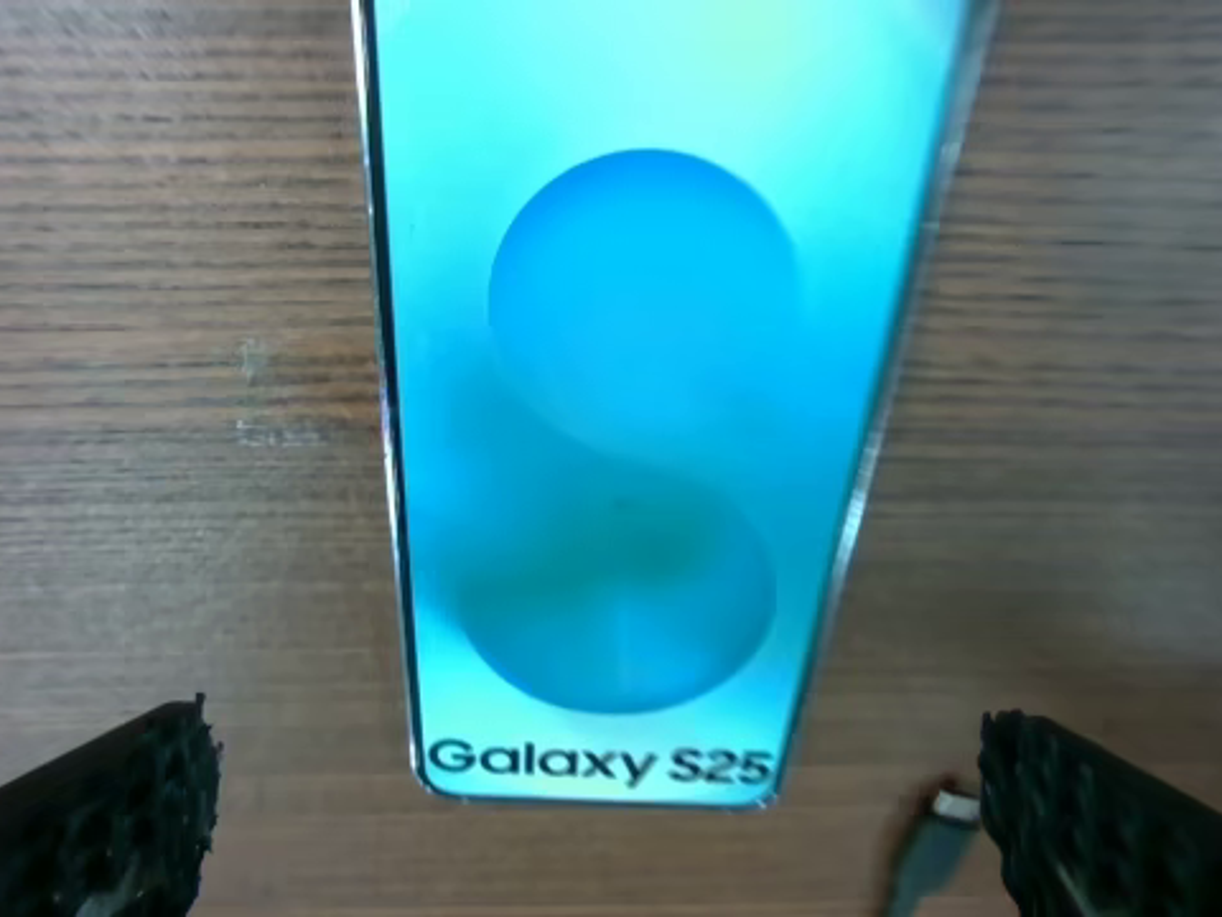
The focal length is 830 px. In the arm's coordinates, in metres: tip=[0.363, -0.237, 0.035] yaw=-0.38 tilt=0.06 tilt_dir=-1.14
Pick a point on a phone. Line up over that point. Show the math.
Phone: at (655, 164)
Going straight down, the gripper lands at: (599, 561)
Error right in the picture ≈ 0.007 m
Error up in the picture ≈ 0.059 m
Picture right, in the arm's axes = (cos(yaw), sin(yaw)) = (cos(-0.38), sin(-0.38)) = (0.929, -0.371)
Picture up, in the arm's axes = (-sin(yaw), cos(yaw)) = (0.371, 0.929)
Move = error right × picture right + error up × picture up = 0.007 × (0.929, -0.371) + 0.059 × (0.371, 0.929) = (0.028, 0.052) m
New position = tip + move = (0.363, -0.237) + (0.028, 0.052) = (0.391, -0.185) m
Length of the move = √(0.028² + 0.052²) = 0.059 m
Lined up before moving (within 0.02 m)? 0.059 ≥ 0.02, so no
